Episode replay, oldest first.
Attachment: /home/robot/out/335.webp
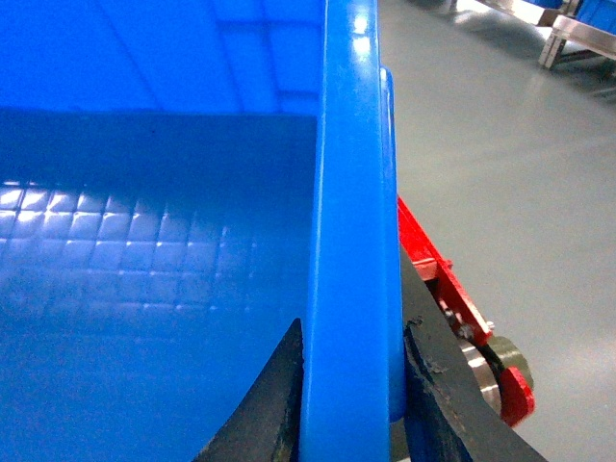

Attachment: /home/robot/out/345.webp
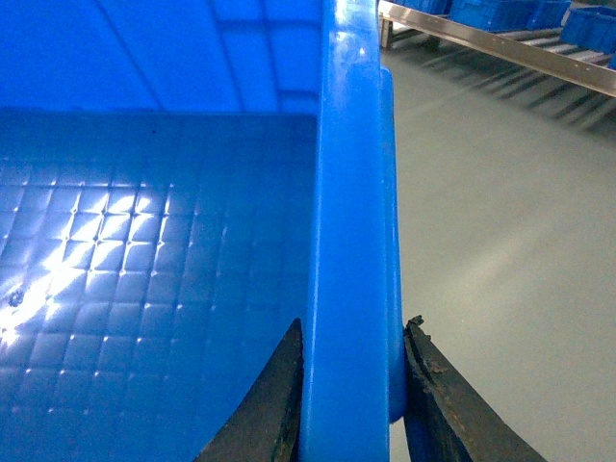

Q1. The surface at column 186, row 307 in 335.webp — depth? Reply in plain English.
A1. It's 0.238 m away.

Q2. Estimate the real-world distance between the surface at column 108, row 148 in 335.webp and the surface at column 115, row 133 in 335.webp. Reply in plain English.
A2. Close to 0.014 m.

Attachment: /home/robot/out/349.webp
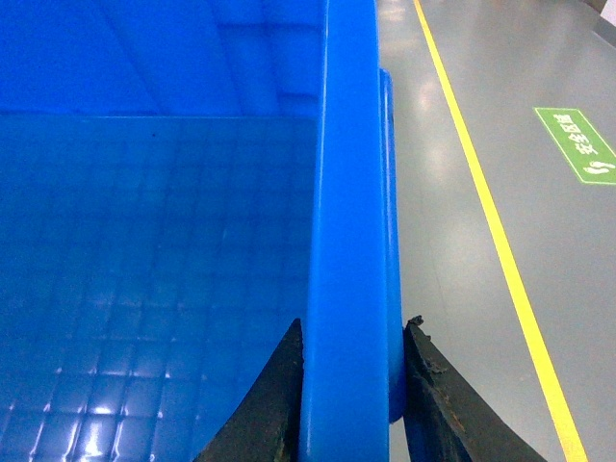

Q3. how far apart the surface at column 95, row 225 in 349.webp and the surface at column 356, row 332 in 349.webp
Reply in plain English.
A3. Around 0.248 m.

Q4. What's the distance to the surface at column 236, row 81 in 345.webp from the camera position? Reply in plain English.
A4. About 0.251 m.

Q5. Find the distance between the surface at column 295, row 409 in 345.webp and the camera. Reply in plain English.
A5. Roughly 0.067 m.

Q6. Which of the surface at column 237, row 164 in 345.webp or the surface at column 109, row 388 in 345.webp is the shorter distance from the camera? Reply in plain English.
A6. The surface at column 109, row 388 in 345.webp is nearer.

